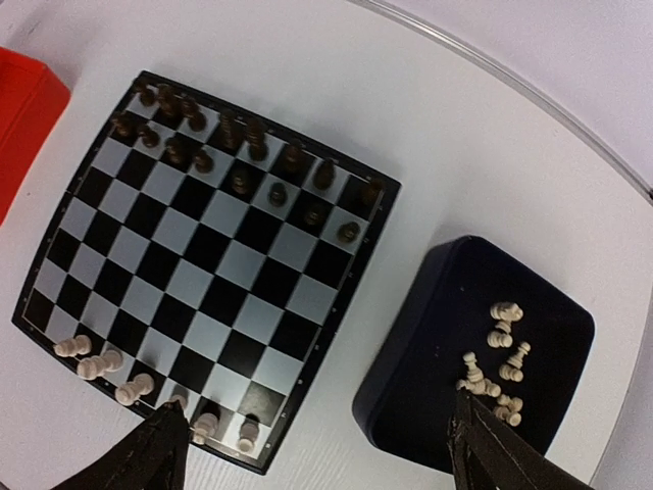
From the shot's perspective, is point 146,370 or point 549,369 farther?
point 549,369

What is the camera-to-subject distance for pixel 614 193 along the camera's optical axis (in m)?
0.357

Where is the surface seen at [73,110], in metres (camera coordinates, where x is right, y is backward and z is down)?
(-0.263, -0.295, -0.144)

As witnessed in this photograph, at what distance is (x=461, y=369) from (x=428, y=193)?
0.170m

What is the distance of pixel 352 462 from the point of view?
0.275 metres

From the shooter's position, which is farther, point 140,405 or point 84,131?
point 84,131

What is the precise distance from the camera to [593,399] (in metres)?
0.311

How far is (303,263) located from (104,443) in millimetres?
257

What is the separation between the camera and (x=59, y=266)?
0.258 metres

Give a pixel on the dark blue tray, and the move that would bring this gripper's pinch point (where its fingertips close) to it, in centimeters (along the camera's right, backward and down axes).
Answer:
(429,347), offset (10.0, -20.4, 4.0)

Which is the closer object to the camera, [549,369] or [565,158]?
[549,369]

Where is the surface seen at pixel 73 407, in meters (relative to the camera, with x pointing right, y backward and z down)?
(-0.232, -0.252, 0.154)

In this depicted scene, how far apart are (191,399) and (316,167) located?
0.222 m

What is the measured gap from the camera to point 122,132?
0.277 meters

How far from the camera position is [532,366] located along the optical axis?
0.301 meters

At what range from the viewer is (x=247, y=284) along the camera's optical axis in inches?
10.84

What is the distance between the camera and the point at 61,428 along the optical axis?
0.808ft

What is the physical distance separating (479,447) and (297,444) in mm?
242
